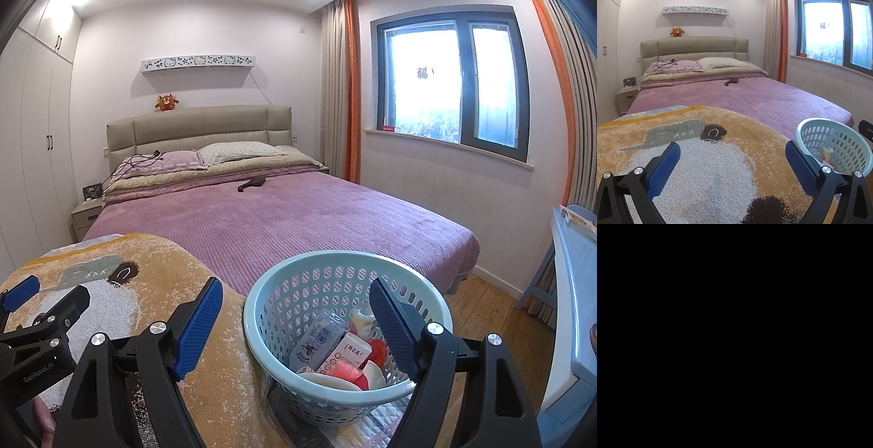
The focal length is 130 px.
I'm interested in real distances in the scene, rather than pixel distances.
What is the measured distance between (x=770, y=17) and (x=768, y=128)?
2.603m

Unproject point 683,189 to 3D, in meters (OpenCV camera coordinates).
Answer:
(-0.069, 0.108, 0.149)

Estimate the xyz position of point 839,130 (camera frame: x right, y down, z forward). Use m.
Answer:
(0.363, 0.067, 0.347)

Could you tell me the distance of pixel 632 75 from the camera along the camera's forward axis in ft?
5.250

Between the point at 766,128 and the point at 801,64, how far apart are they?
2.058 meters

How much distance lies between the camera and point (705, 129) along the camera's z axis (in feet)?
0.901

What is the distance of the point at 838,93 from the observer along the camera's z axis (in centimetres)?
138.0

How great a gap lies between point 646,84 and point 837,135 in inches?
62.58

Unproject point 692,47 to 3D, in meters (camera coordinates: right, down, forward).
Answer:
(-0.650, -0.983, 1.764)

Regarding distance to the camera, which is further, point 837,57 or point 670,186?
point 837,57

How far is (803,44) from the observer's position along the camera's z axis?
6.035ft

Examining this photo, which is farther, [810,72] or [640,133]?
[810,72]

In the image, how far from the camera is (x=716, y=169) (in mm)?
188

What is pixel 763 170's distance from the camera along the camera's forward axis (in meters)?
0.188

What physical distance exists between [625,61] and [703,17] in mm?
1502

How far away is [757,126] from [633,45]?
2.271m

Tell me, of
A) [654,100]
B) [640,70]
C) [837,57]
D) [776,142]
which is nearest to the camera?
[776,142]

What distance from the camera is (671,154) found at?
9.0 cm

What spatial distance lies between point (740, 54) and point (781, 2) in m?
1.335

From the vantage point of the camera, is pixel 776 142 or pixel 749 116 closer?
pixel 776 142

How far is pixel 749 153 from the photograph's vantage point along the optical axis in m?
0.219

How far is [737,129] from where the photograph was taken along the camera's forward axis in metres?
0.280

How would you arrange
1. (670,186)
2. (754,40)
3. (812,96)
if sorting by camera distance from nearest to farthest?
(670,186), (812,96), (754,40)
